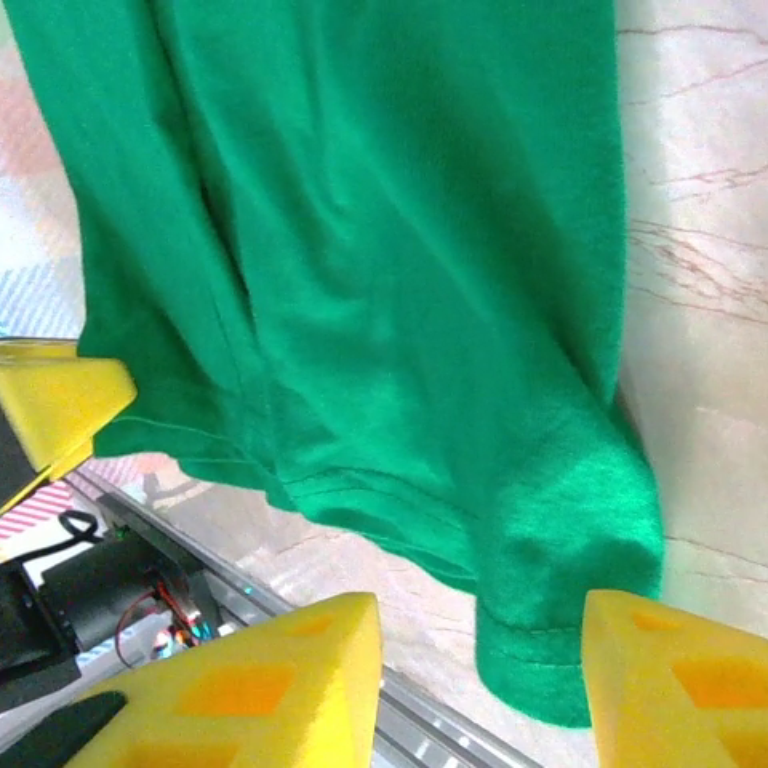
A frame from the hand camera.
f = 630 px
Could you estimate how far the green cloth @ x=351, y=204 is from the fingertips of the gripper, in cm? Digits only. 8.6
